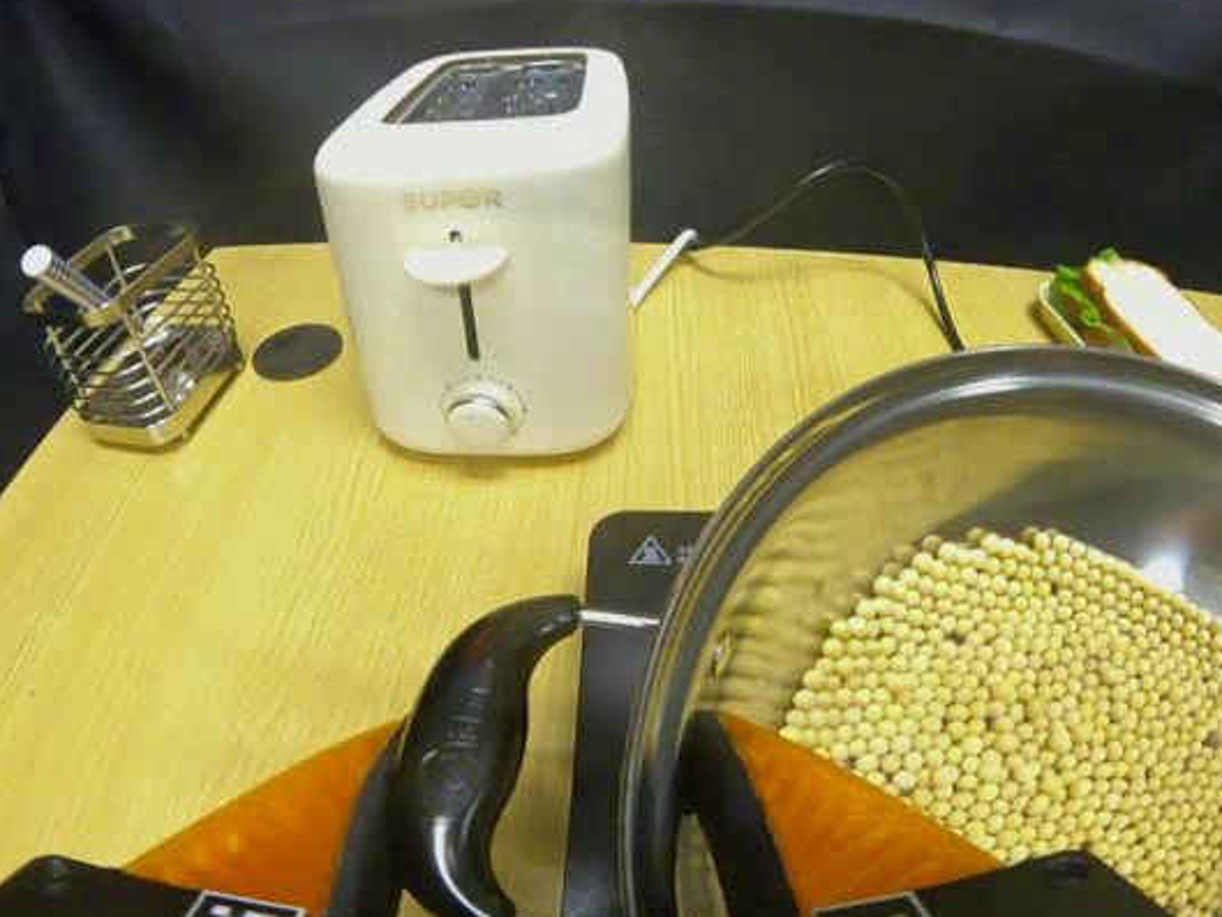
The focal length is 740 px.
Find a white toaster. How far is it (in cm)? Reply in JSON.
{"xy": [470, 174], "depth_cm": 22.9}
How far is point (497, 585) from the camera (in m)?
0.263
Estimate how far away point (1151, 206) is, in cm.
47.9
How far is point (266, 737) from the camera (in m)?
0.210
